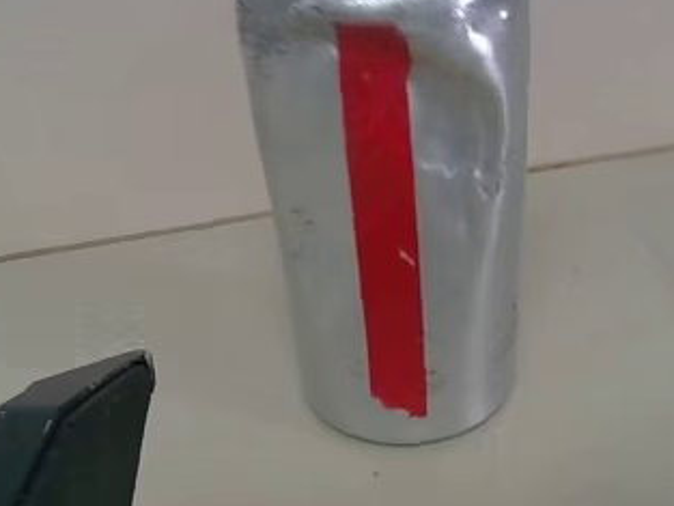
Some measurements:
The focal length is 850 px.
The depth of the spot at 261,369 is 20.6 cm.
The spot at 453,22 lies at roughly 13.9 cm from the camera.
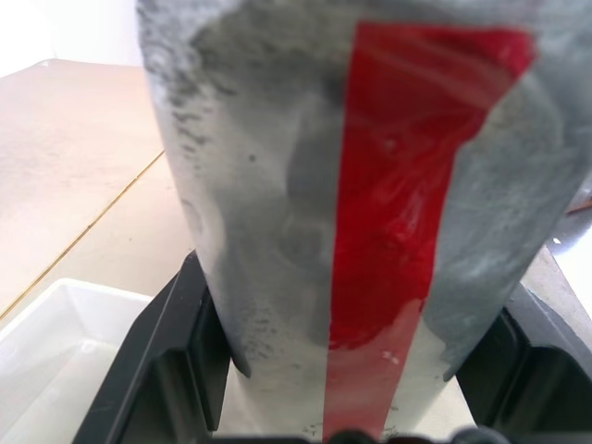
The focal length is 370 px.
The depth of the spot at 31,254 is 27.1 cm.
The spot at 222,287 lies at roughly 6.0 cm from the camera.
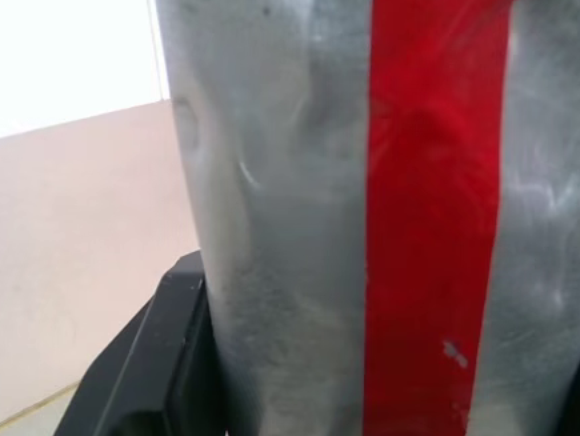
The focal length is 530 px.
The depth of the spot at 552,384 is 6.2 cm.
The spot at 572,355 lies at roughly 6.1 cm from the camera.
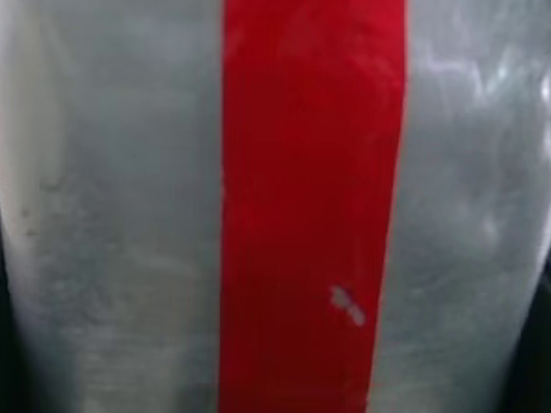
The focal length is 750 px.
The depth of the spot at 538,244 is 6.6 cm.
The spot at 299,408 lies at roughly 6.5 cm from the camera.
